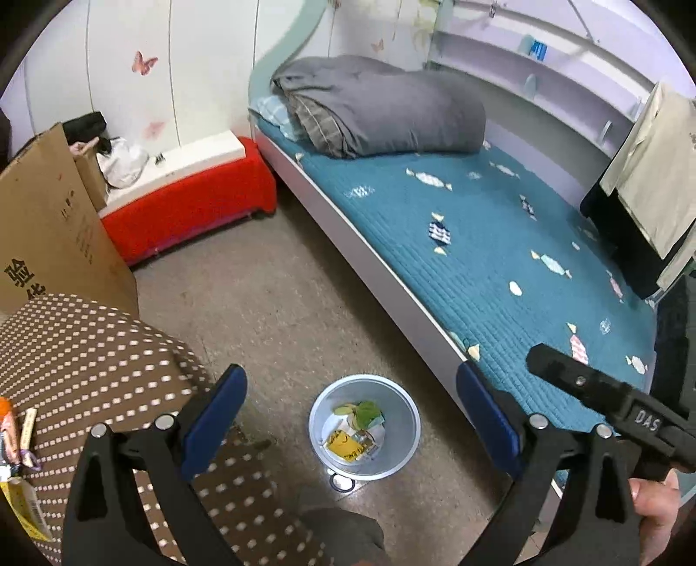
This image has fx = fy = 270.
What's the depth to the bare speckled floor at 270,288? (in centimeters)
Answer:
about 102.9 centimeters
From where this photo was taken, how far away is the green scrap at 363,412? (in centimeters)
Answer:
about 71.8 centimeters
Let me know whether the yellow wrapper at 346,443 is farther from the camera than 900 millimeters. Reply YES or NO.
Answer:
NO
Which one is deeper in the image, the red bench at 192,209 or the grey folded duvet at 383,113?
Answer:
the red bench
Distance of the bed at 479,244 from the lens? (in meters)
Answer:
about 0.671 meters
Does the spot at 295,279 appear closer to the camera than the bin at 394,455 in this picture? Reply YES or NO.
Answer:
NO
